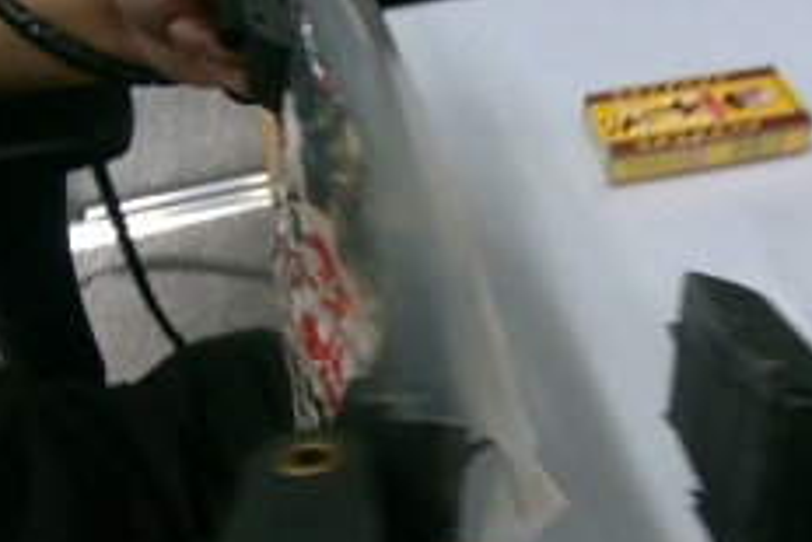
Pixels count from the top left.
Give an estimate of the overall length of the box at (687, 124).
About 4.7 in.
please estimate depth for the box at (687, 124)
About 17.0 in.
